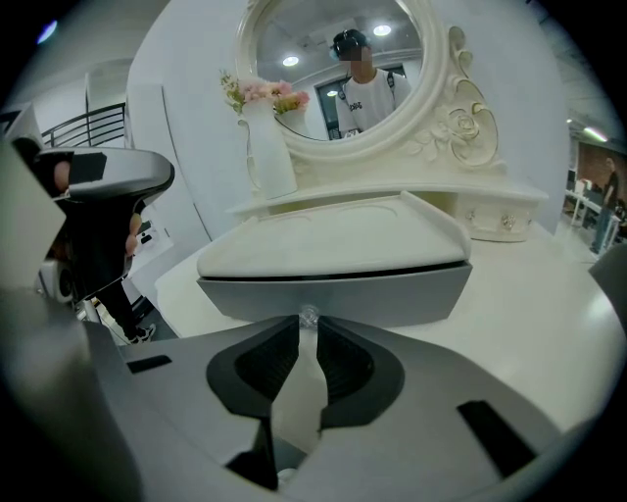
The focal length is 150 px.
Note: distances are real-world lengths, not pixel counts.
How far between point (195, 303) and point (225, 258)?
0.145 meters

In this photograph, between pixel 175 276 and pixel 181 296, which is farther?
pixel 175 276

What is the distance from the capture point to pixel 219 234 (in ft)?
2.931

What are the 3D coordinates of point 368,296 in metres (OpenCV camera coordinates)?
(0.045, 0.039, 0.110)

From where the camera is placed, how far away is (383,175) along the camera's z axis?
11.18 inches

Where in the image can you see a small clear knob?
(308, 317)

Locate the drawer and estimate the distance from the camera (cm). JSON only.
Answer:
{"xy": [333, 249], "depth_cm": 11.5}

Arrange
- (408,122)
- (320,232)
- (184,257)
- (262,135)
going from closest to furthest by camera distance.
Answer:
(320,232), (408,122), (262,135), (184,257)

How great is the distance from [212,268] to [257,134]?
0.315 m

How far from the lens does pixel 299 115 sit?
1.139 ft

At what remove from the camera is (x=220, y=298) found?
139mm

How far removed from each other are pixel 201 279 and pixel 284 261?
10.7 centimetres

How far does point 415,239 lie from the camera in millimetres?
98

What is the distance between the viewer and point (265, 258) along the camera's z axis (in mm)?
131

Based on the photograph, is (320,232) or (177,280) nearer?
(320,232)

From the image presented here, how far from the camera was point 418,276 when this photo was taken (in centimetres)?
8.6

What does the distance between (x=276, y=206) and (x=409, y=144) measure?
316 mm

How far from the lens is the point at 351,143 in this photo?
0.277m

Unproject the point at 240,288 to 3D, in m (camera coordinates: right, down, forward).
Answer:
(-0.067, 0.039, 0.127)
